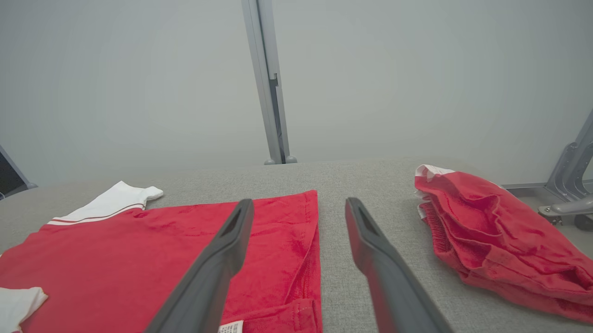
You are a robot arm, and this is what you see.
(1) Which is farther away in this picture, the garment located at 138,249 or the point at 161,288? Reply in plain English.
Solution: The garment located at 138,249, it's more distant.
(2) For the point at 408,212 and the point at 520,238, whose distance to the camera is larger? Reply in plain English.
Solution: My answer is the point at 408,212.
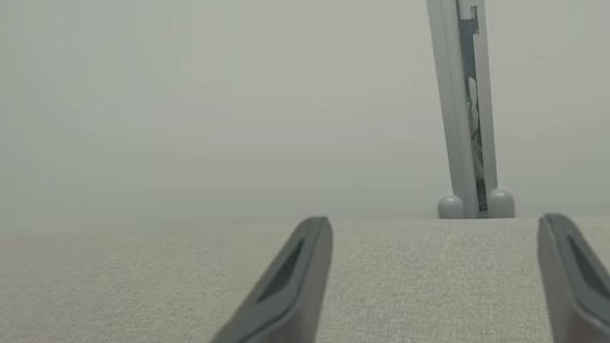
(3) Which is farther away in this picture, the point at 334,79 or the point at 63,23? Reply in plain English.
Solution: The point at 63,23, it's more distant.
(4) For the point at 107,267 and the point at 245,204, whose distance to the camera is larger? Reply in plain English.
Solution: My answer is the point at 245,204.
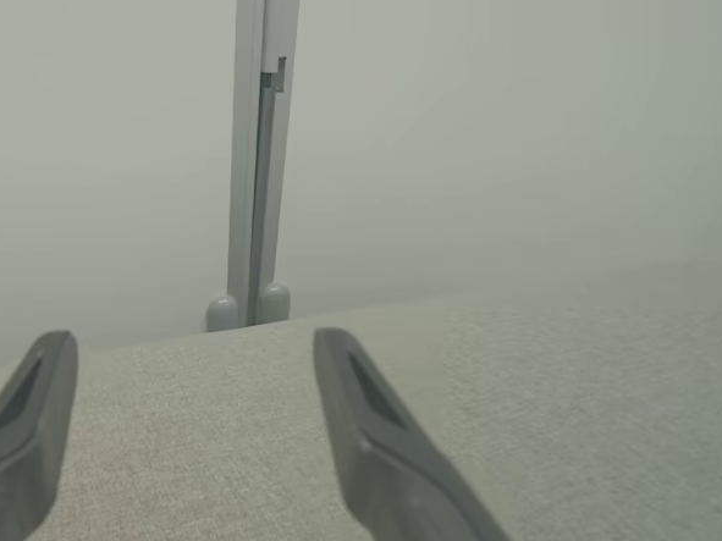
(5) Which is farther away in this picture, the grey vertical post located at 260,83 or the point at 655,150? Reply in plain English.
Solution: The point at 655,150, it's more distant.
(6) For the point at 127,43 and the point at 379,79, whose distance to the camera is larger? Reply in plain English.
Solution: My answer is the point at 379,79.
